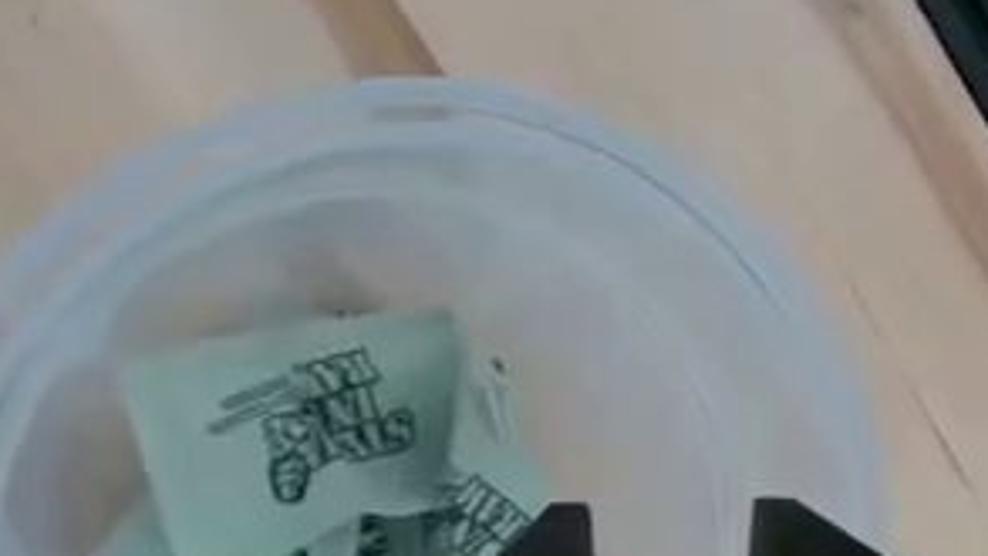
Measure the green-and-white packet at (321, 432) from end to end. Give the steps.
True span ~ 4.7 cm
Edges: (151, 480), (453, 396)
Apparent span = sqrt((453 - 151)**2 + (480 - 396)**2) = 313 px
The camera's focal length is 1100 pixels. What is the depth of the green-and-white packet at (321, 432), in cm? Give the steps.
Distance from the camera = focal length * true span / apparent span = 1100 * 4.7 / 313 = 16.5 cm
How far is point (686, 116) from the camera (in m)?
0.217
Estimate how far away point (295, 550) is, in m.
0.166
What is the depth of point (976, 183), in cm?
24.4
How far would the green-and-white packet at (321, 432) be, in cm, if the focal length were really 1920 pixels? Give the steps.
Distance from the camera = focal length * true span / apparent span = 1920 * 4.7 / 313 = 28.8 cm
